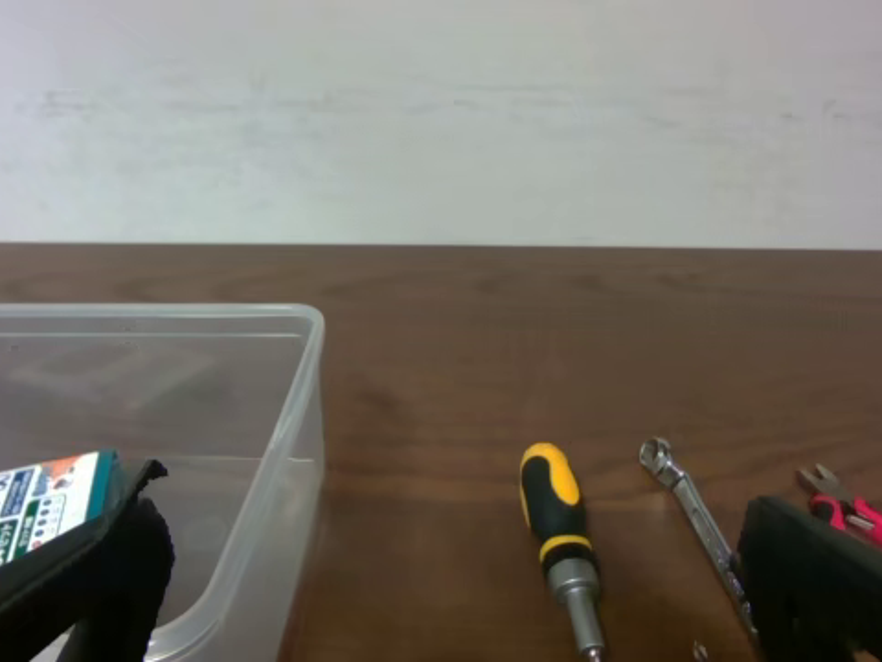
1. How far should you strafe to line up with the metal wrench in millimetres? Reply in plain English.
The TCP must translate sideways to align with the metal wrench, by 117 mm to the right.
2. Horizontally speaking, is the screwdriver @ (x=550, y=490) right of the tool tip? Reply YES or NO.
YES
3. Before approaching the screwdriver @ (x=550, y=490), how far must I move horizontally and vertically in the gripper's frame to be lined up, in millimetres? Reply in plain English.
In the end effector's frame, pointing the fingers straight at the screwdriver @ (x=550, y=490) calls for a shift of 48 mm to the right and 120 mm down.
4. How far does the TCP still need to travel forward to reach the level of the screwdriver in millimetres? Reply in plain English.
Moving straight along its axis, the tool tip reaches the level of the screwdriver after 159 mm.
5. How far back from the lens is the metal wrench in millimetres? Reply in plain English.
Measured from the camera, the metal wrench is 339 mm away.
